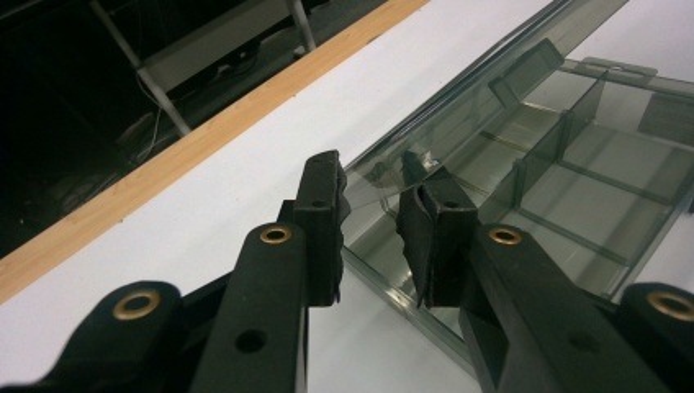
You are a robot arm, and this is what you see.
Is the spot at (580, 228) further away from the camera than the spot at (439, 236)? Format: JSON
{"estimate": true}

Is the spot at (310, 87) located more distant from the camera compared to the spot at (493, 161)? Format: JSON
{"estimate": true}

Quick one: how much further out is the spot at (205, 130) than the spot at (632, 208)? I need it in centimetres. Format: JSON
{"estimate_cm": 21.4}

